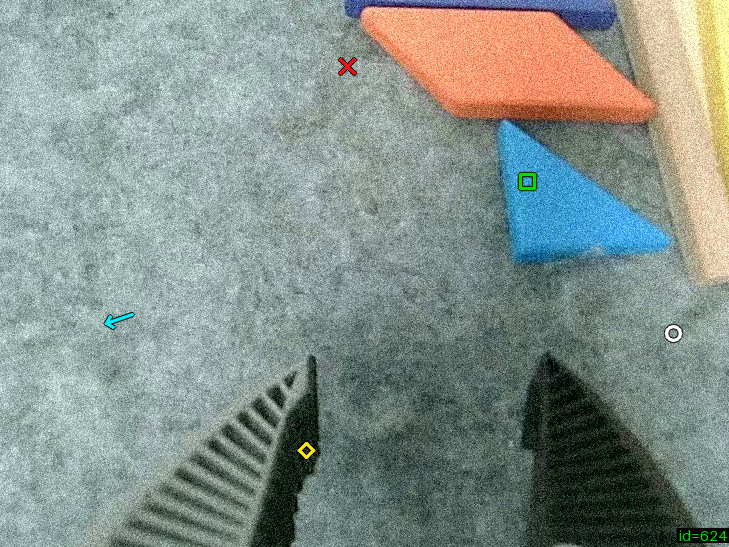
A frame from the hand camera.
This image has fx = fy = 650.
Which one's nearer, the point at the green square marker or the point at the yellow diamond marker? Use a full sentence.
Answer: Of the point at the green square marker and the point at the yellow diamond marker, nearest the camera position is the point at the yellow diamond marker.
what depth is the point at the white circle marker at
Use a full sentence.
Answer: In camera coordinates, the point at the white circle marker has a depth of 14.6 centimeters.
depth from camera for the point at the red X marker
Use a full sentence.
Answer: Relative to the camera, the point at the red X marker sits at a depth of 16.9 centimeters.
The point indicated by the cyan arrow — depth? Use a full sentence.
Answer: The camera is separated from the point indicated by the cyan arrow by 15.5 centimeters.
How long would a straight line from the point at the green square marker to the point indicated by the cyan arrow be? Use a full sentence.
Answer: The point at the green square marker and the point indicated by the cyan arrow sit about 10.4 centimeters from each other.
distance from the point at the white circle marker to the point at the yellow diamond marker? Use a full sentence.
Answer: The point at the white circle marker and the point at the yellow diamond marker sit about 8.8 centimeters from each other.
